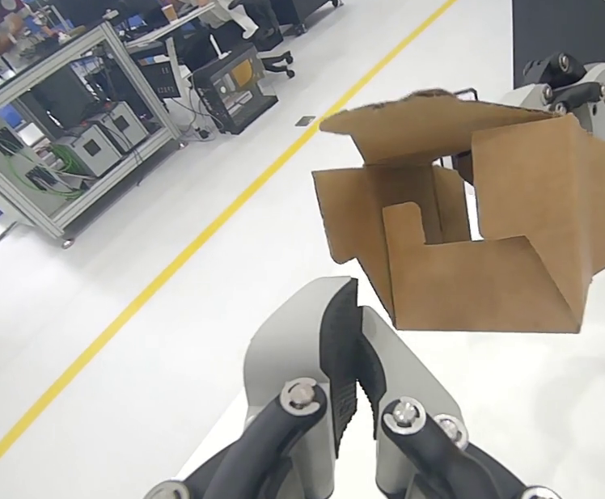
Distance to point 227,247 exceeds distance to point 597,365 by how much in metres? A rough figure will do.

1.7 m.

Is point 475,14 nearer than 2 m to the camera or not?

No.

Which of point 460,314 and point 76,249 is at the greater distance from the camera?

Point 76,249.

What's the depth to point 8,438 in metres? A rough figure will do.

1.7 m.

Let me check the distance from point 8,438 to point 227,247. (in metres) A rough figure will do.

1.3 m.

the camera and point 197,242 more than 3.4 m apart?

No.

